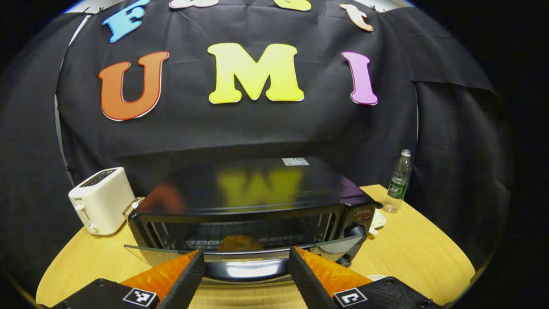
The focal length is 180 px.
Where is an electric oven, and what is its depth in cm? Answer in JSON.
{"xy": [252, 208], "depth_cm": 19.6}
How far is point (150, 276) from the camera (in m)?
0.09
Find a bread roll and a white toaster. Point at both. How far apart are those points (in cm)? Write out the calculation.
Bread roll: pixel (239, 243), depth ≈ 25.2 cm
White toaster: pixel (101, 200), depth ≈ 33.4 cm
Difference across the image ≈ 35.5 cm
Depth difference = 33.4 − 25.2 = 8.2 cm
Straight-line distance = √(difference across the image² + depth difference²) = √(35.5² + 8.2²) = 36.4 cm
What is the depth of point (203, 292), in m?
0.25
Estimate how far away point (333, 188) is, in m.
0.23
